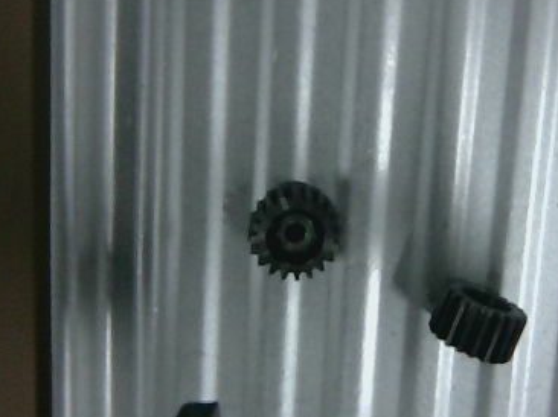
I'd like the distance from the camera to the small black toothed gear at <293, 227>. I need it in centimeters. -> 16.8 centimeters
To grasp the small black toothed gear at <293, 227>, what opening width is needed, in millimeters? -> 21 millimeters
